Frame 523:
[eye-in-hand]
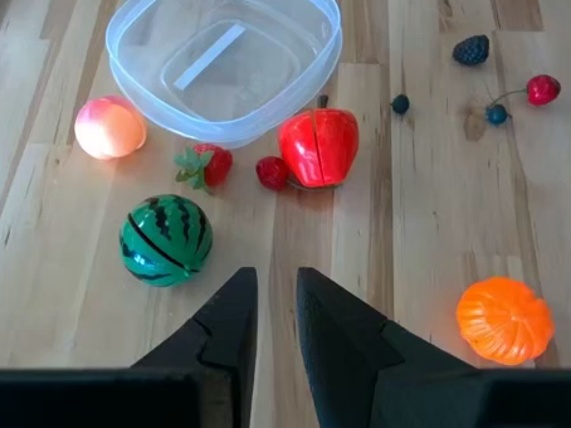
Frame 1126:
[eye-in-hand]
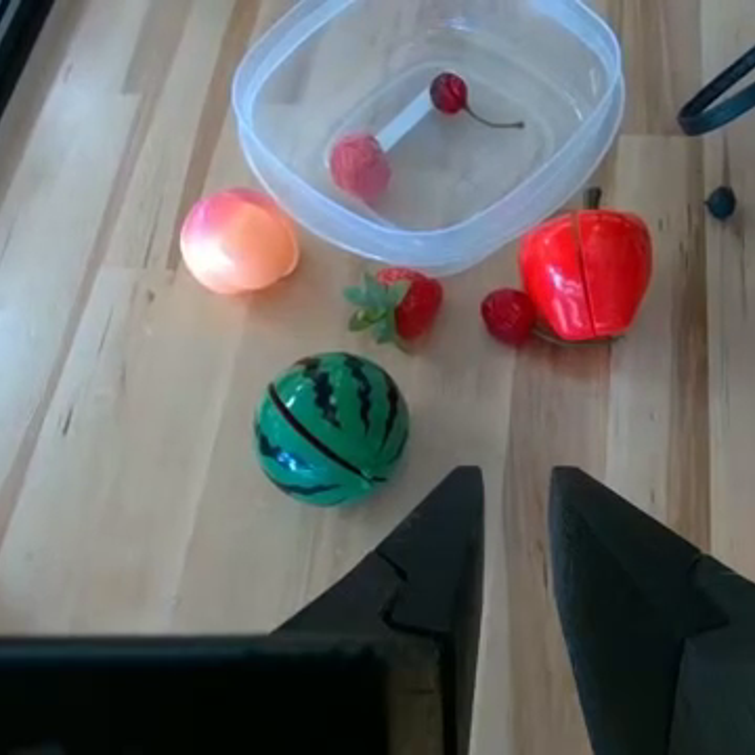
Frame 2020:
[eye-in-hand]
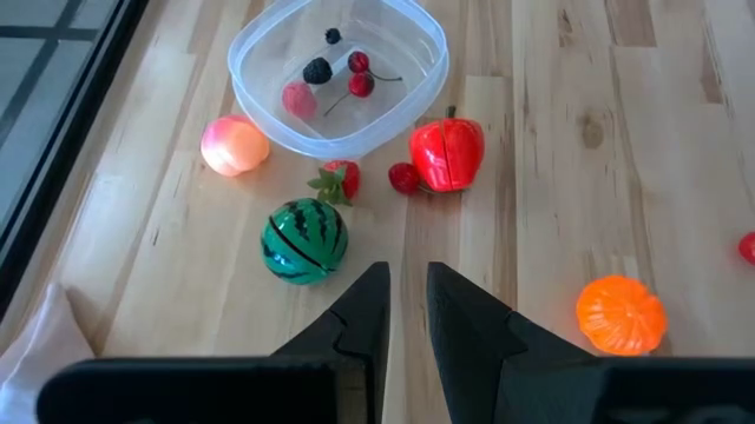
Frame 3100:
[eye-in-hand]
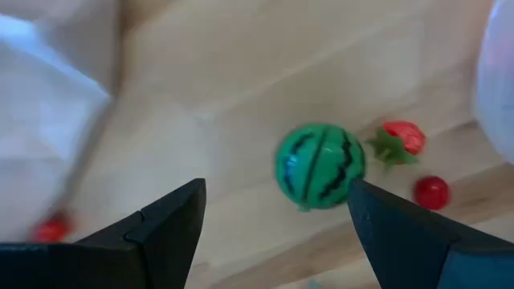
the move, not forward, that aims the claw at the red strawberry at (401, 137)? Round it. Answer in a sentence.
To face the red strawberry at (401, 137) head-on, the hand should translate 9 cm to the right and 0 cm up.
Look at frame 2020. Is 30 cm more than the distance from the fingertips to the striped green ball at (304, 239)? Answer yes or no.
yes
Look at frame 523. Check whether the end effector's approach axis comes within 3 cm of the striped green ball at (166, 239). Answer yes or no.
no
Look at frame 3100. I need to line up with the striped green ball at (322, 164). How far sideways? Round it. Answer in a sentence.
With respect to the gripper tips, the lateral displacement of the striped green ball at (322, 164) is 3 cm to the right.
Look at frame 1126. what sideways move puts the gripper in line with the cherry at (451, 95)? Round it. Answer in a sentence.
The sideways correction needed to align the end effector with the cherry at (451, 95) is 2 cm to the left.
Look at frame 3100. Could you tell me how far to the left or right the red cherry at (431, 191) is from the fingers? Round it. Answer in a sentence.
The lateral offset of the red cherry at (431, 191) from the gripper fingertips is 12 cm to the right.
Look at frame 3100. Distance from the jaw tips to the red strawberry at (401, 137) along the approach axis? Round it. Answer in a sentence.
Ignoring sideways offset, the red strawberry at (401, 137) is ahead of the fingertips along the gripper's pointing direction by 7 cm.
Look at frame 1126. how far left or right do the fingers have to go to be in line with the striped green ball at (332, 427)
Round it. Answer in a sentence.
The left-right offset of the striped green ball at (332, 427) with respect to the end effector is 6 cm to the left.
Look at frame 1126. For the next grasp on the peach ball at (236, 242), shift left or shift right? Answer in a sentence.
Relative to my fingers, the peach ball at (236, 242) is on my left.
